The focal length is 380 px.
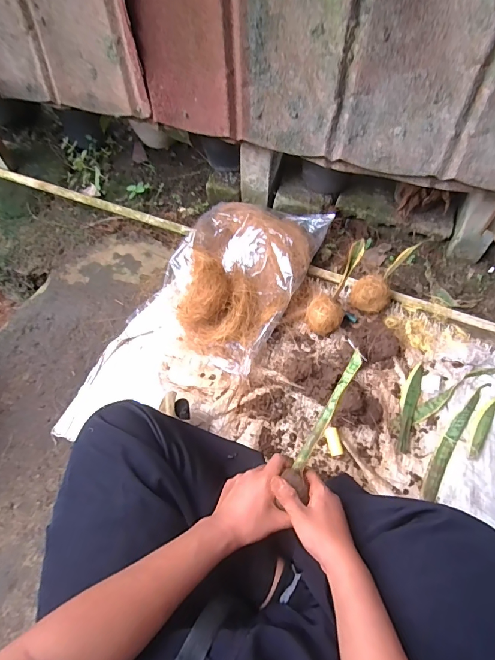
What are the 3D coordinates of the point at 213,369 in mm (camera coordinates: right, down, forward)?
(-73, 83, 796)

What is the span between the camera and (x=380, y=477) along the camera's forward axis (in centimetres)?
67.8

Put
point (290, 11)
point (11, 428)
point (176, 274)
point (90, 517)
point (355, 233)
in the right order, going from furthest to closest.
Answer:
point (355, 233) > point (176, 274) > point (11, 428) > point (290, 11) > point (90, 517)

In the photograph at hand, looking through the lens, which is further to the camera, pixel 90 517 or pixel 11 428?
pixel 11 428

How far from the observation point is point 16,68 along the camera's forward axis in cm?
83.5

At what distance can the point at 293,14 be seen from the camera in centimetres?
57.6

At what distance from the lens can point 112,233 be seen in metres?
1.014

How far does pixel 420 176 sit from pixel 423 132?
0.266 ft

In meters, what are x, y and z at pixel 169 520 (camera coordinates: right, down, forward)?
(-0.098, 0.239, 0.472)

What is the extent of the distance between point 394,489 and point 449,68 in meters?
0.690

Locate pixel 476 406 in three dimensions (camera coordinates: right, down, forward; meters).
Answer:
(0.461, 0.155, 0.755)

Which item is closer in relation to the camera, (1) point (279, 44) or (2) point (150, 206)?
(1) point (279, 44)

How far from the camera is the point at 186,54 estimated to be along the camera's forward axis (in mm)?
681

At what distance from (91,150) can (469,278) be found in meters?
1.100

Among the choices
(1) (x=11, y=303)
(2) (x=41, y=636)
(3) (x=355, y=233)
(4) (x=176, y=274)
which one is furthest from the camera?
(1) (x=11, y=303)

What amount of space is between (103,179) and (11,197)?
0.252m

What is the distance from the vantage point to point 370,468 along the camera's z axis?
693 mm

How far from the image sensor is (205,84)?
2.334 ft

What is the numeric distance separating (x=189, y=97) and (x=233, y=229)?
278mm

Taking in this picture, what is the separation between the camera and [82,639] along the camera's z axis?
321 mm

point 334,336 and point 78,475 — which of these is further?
point 334,336

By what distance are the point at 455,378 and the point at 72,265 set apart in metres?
0.930

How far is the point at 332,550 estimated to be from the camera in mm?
443
